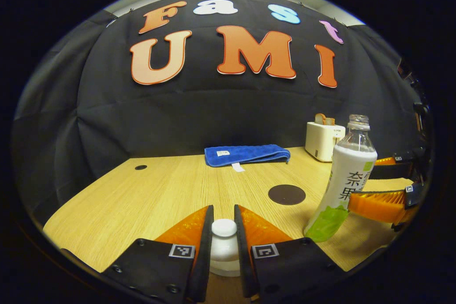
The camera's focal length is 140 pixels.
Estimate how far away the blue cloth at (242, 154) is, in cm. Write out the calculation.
Actual span ~ 37.3 cm
Edge pixels: (205, 157), (289, 152)
Apparent span = sqrt((289 - 205)**2 + (157 - 152)**2) = 84 px
Distance from the camera = focal length * actual span / apparent span = 140 * 37.3 / 84 = 62.2 cm
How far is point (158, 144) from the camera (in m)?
0.651
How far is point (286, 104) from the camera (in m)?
0.598
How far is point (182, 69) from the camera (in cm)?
51.4
